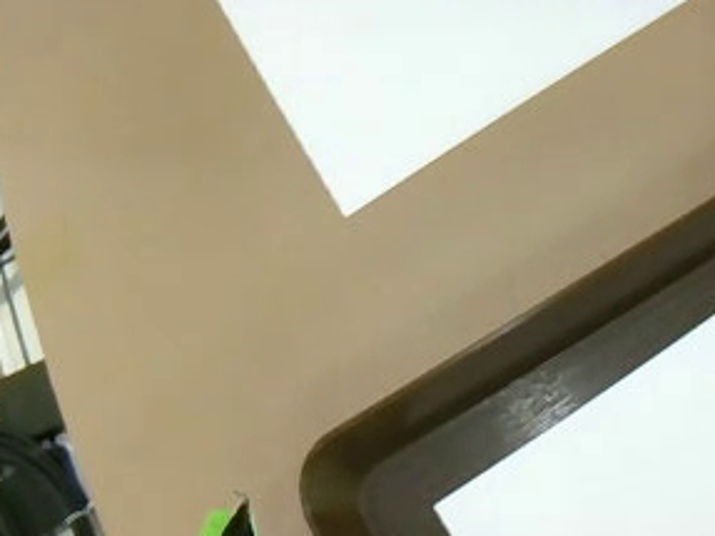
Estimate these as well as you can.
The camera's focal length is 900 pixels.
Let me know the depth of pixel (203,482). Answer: 47.9 cm.
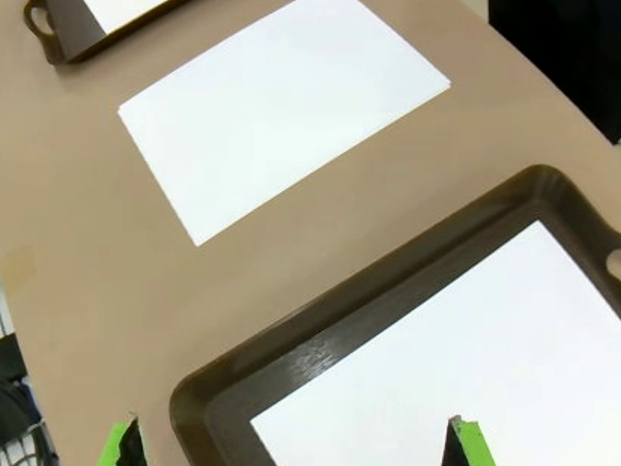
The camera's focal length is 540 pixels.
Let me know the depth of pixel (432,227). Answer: 45.0 cm.
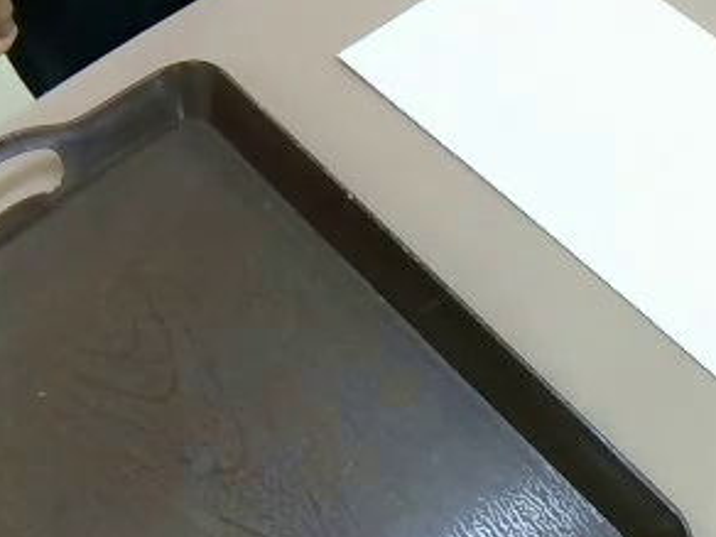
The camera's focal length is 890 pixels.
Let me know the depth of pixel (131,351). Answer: 43.6 cm.
